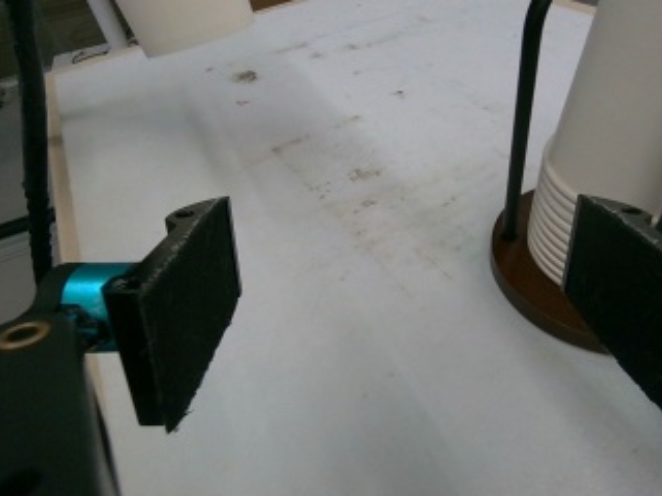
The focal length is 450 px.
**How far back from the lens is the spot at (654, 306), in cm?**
7.6

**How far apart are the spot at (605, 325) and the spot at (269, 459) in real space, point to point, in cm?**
13.2

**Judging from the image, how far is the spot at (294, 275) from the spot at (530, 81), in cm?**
14.4

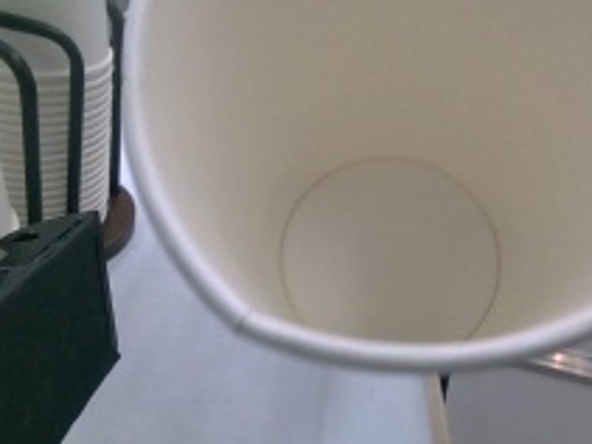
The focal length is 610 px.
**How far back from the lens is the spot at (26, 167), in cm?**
26.8

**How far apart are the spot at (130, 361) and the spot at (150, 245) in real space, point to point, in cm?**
9.6

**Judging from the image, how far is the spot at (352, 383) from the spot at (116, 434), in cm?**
11.5

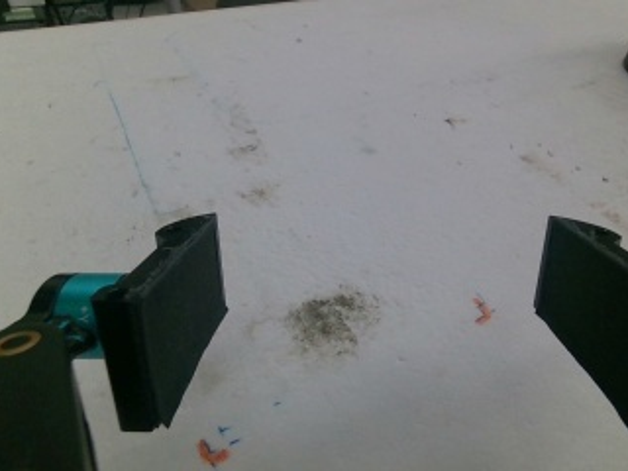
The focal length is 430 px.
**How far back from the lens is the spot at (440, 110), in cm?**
25.6

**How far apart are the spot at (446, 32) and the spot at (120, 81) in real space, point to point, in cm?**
26.8

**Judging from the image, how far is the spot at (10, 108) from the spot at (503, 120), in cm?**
28.3

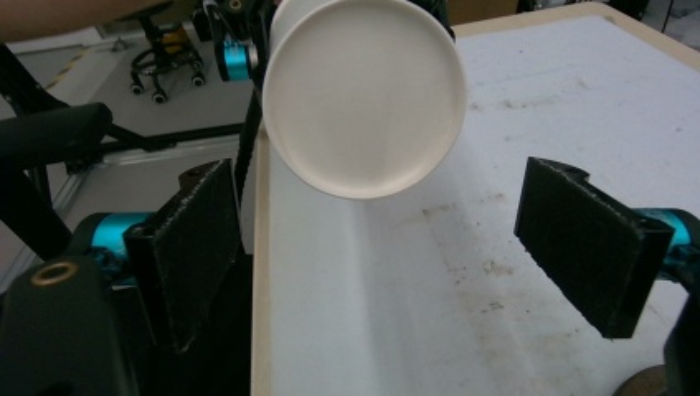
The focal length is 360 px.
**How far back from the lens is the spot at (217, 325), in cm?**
41.4

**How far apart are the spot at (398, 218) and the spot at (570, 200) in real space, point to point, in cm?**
23.7

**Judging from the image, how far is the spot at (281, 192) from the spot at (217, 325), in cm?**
18.4

